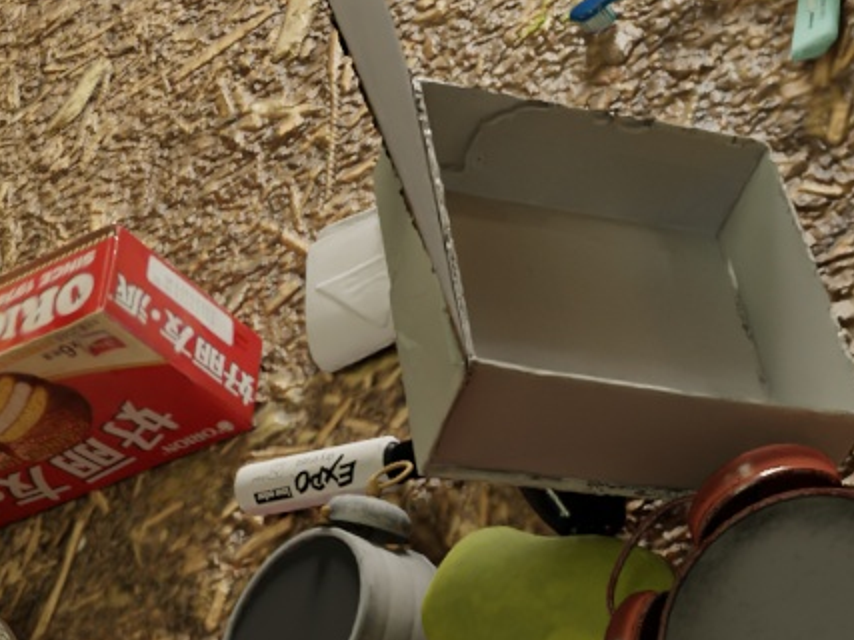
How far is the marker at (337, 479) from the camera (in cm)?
83.8
